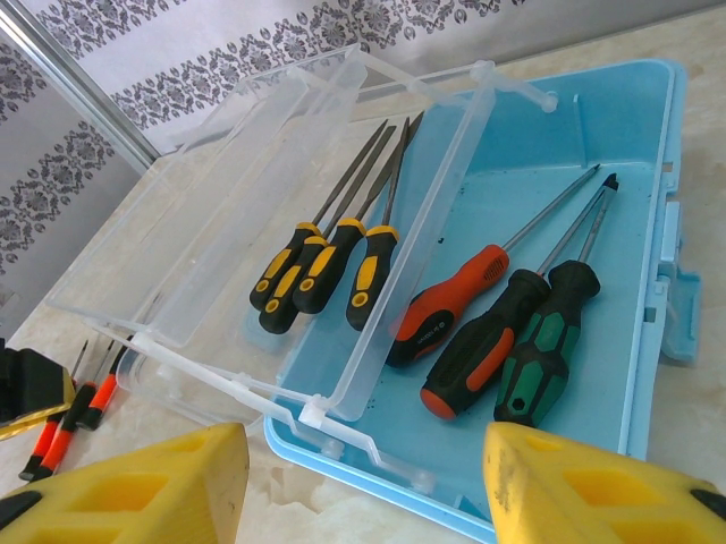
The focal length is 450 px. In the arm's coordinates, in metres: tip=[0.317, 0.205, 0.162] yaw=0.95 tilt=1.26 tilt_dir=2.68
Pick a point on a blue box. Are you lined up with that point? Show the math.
Blue box: pixel (669, 170)
Where the gripper would land if lowered vertically: (472, 536)
Gap right in the picture ≈ 0.116 m
Gap up in the picture ≈ 0.135 m
Picture right, in the arm's axes = (cos(yaw), sin(yaw)) = (cos(0.95), sin(0.95)) = (0.582, 0.813)
Picture up, in the arm's axes = (-sin(yaw), cos(yaw)) = (-0.813, 0.582)
Move = gap right × picture right + gap up × picture up = 0.116 × (0.582, 0.813) + 0.135 × (-0.813, 0.582) = (-0.042, 0.173) m
New position = tip + move = (0.317, 0.205) + (-0.042, 0.173) = (0.275, 0.378) m
Distance to move = √((-0.042)² + 0.173²) = 0.178 m
Lined up (within 0.02 m)? 0.178 ≥ 0.02, so no
